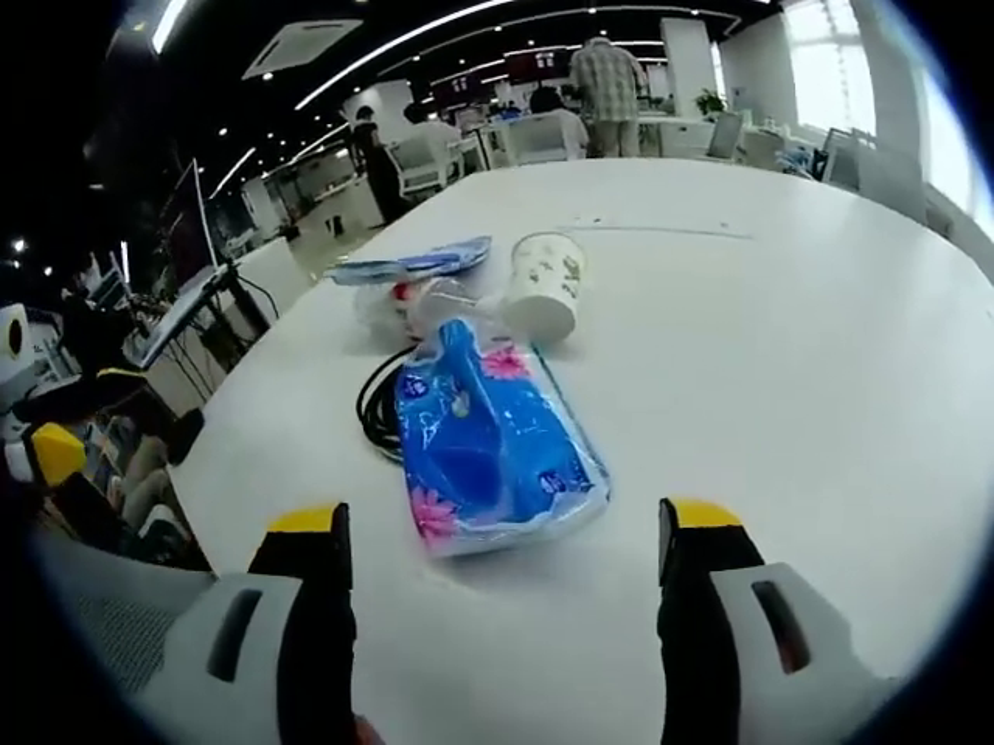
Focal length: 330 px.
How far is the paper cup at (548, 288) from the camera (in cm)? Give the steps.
True span ≈ 5.2 cm
Opposite edges: (511, 282), (578, 293)
Apparent span = sqrt((578 - 511)^2 + (293 - 282)^2) = 68 px
Depth = focal length * true span / apparent span = 330 * 5.2 / 68 = 25.2 cm
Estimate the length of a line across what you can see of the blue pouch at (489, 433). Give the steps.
True span ≈ 9.6 cm
Opposite edges: (407, 475), (561, 398)
Apparent span = sqrt((561 - 407)^2 + (475 - 398)^2) = 172 px
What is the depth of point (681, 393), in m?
0.192
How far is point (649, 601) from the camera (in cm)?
11.1
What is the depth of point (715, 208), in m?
0.404
